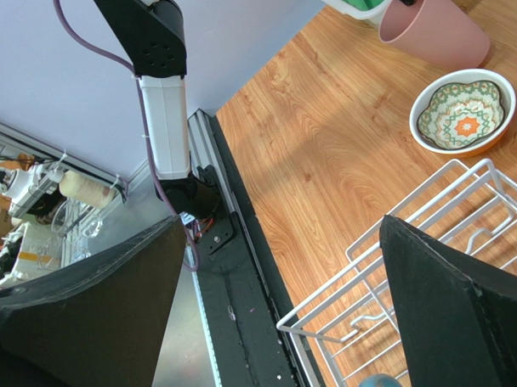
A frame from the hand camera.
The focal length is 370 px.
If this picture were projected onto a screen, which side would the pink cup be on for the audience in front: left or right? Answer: right
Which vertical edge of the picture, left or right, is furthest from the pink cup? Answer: left
